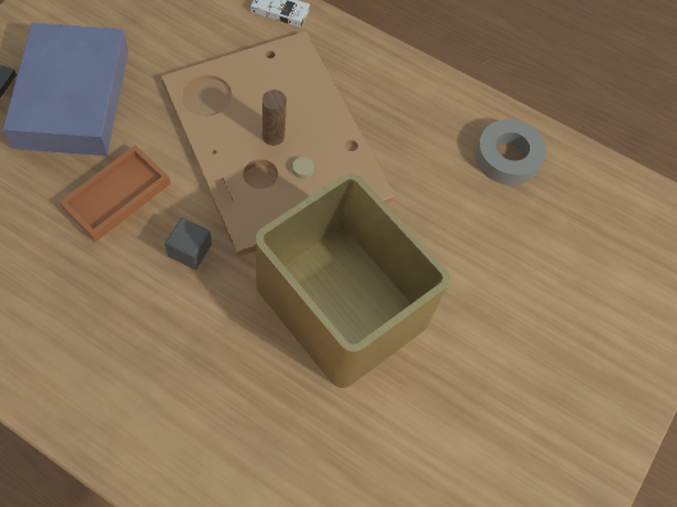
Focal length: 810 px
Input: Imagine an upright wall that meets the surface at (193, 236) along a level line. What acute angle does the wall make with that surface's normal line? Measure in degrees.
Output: 0
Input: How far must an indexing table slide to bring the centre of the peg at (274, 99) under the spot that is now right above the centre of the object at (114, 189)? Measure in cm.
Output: 15.9
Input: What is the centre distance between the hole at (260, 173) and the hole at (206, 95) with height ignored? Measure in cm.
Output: 10.5
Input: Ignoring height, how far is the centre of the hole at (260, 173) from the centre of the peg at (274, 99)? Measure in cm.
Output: 4.4
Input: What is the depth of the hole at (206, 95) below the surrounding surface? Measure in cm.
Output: 0.5
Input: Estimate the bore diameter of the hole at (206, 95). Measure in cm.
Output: 5.0
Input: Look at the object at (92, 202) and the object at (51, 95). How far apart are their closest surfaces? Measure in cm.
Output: 1.6
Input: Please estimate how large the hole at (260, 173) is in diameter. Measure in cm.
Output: 3.3
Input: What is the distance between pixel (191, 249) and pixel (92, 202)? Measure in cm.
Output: 11.5
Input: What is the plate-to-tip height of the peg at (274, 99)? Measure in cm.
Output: 5.7
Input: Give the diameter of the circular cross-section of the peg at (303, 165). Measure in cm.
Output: 2.0
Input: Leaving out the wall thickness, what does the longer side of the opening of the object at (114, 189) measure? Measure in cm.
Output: 8.1
